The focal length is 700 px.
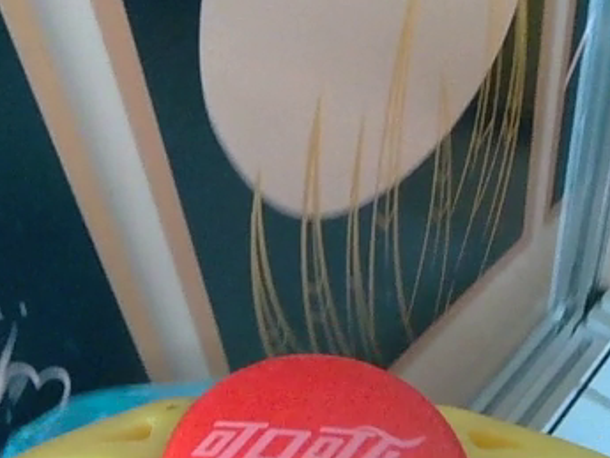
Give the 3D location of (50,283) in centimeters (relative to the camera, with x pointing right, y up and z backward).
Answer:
(-10.0, -2.1, -27.2)

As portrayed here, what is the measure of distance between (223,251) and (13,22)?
0.509 ft

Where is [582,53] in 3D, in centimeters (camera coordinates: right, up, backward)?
(21.9, 13.8, -54.9)

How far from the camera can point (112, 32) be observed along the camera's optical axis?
24.5cm

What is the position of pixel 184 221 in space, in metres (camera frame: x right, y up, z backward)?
(-0.054, 0.003, -0.312)

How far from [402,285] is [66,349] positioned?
25.9 centimetres

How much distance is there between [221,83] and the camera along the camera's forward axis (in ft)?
0.965

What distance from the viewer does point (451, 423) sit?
0.282 ft

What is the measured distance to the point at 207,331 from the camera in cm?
35.6

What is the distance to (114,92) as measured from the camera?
25.6cm

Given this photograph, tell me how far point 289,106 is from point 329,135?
0.039 metres

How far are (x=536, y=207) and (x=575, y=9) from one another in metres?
0.173

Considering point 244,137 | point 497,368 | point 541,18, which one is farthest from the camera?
point 497,368

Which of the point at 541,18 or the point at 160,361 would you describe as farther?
the point at 541,18

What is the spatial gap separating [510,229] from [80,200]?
411 mm

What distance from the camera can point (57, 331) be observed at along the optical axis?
284 mm

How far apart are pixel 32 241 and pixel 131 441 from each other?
19.4cm

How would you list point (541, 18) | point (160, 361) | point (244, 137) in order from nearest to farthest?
point (244, 137) < point (160, 361) < point (541, 18)

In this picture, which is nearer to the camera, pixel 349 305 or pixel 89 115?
pixel 89 115

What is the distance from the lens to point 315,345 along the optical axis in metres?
0.437

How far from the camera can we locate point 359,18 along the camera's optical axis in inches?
13.46

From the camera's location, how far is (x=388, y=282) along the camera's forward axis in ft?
1.553

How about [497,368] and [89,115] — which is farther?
[497,368]
